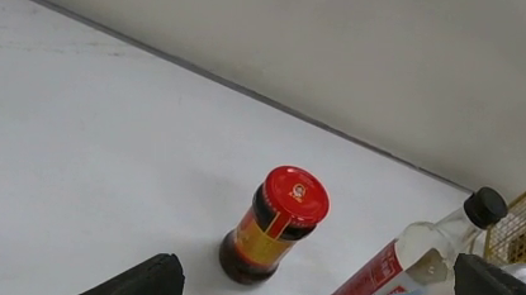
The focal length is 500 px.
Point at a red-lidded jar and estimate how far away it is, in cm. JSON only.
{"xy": [289, 203], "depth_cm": 44.7}
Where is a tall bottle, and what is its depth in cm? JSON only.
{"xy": [416, 260], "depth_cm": 44.4}
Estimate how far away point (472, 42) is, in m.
0.69
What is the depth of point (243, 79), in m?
0.73
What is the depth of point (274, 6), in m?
0.64
